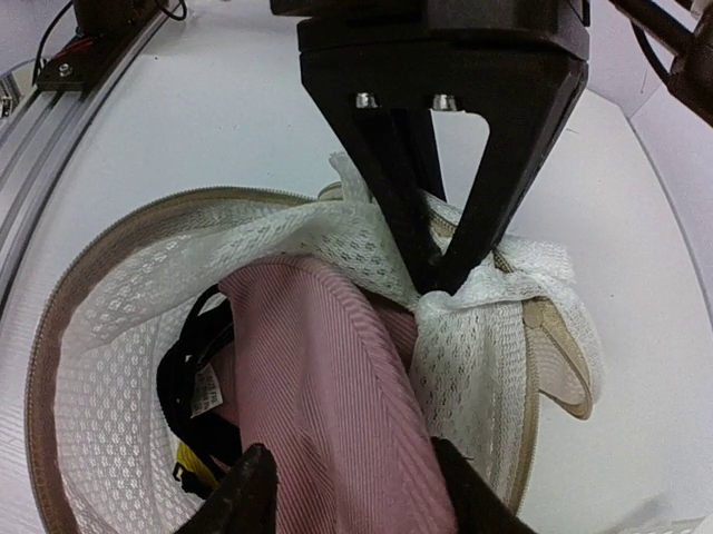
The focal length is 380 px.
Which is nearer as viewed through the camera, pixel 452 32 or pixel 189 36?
pixel 452 32

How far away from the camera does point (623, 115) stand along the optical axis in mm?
508

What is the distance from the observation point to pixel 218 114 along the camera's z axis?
29.2 centimetres

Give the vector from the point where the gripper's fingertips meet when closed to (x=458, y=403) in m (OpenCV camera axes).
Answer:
(0.029, -0.015, 0.001)

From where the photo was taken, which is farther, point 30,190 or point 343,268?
point 30,190

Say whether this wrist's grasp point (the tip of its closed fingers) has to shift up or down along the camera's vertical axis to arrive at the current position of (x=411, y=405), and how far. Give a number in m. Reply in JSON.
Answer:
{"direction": "up", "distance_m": 0.022}

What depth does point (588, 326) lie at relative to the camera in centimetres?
10.1

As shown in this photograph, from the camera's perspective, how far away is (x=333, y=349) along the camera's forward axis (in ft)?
0.31

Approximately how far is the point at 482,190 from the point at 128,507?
0.21 m

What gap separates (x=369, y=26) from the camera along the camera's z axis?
2.74 inches

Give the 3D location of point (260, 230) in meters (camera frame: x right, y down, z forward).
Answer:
(-0.024, -0.010, 0.101)

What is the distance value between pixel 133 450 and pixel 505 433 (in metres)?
0.17

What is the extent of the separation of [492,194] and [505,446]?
0.07 metres

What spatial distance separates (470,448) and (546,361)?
3.9 centimetres

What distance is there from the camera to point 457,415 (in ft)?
0.31

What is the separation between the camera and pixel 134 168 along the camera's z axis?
0.25 metres

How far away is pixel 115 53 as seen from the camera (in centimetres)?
28.2

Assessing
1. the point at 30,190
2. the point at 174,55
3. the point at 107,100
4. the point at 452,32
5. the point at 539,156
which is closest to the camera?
the point at 452,32

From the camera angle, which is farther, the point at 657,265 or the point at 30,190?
the point at 657,265

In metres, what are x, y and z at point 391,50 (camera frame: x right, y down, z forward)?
(0.009, -0.045, 0.071)

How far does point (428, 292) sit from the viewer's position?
111 mm

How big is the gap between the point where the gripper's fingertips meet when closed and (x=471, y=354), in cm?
4.3

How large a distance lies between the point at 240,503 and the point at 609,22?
69.5 cm

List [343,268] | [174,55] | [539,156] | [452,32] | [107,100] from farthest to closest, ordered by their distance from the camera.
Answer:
[174,55] → [107,100] → [343,268] → [539,156] → [452,32]

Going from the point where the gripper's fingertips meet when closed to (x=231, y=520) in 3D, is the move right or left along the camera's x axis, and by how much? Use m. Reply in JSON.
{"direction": "left", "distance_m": 0.023}

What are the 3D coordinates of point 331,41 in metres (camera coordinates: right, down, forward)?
(-0.004, -0.052, 0.077)

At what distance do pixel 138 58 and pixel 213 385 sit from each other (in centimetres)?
34.1
